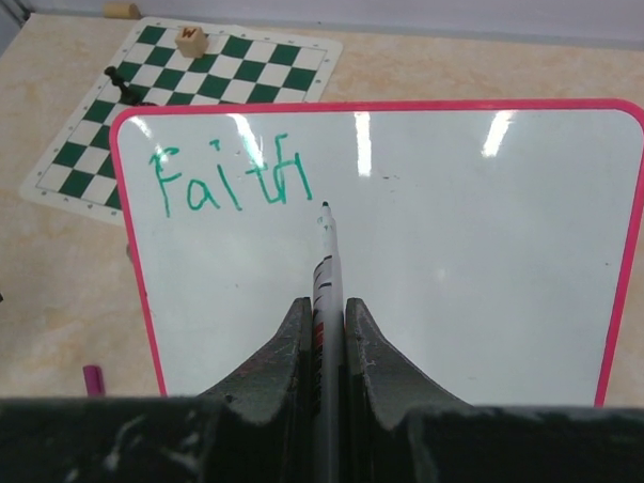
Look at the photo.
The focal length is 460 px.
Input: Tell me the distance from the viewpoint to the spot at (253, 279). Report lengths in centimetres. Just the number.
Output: 34.4
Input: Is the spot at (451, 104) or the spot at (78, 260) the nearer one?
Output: spot at (451, 104)
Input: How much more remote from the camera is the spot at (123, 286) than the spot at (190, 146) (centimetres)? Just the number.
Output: 19.9
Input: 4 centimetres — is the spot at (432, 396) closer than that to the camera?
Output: No
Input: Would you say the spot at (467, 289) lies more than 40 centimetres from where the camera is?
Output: No
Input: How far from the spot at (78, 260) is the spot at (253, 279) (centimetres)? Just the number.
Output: 30.6
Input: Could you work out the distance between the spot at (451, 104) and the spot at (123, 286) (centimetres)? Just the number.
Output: 40.9
